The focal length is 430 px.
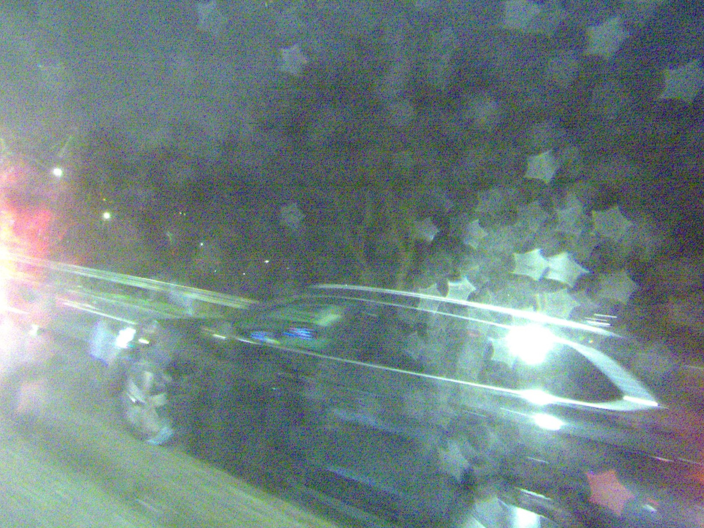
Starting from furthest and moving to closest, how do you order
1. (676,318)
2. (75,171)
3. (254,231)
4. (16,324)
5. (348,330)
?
(75,171), (254,231), (676,318), (16,324), (348,330)

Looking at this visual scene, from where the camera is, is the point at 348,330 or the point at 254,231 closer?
the point at 348,330

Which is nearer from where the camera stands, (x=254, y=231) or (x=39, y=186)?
(x=254, y=231)

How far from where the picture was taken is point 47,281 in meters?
15.0

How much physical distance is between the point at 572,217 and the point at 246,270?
11.0m

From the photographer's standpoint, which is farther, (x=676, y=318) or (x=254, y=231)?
(x=254, y=231)

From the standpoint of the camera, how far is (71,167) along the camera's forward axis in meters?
30.8

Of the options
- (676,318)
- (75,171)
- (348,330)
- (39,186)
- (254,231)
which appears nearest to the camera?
(348,330)

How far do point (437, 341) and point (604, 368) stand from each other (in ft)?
2.79

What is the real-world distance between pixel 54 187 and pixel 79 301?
75.5 feet

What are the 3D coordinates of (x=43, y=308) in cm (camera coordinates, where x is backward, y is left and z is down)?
(-941, 697, 96)

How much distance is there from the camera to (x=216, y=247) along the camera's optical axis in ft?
64.1

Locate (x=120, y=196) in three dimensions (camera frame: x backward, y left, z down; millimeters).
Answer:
(-31397, 17170, -4817)

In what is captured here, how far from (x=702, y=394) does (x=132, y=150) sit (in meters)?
33.2

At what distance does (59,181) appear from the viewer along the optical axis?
29623mm

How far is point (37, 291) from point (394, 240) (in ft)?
35.9

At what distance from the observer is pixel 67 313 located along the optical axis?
924 cm

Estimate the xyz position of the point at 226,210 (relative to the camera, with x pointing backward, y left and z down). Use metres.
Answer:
(-17.86, 5.23, -2.15)

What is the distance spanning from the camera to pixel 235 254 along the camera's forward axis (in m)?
18.6

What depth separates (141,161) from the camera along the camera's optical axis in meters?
30.0

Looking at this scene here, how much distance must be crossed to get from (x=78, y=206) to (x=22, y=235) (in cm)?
1415

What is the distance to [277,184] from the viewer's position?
1962 centimetres

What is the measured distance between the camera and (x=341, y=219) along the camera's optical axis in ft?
45.8
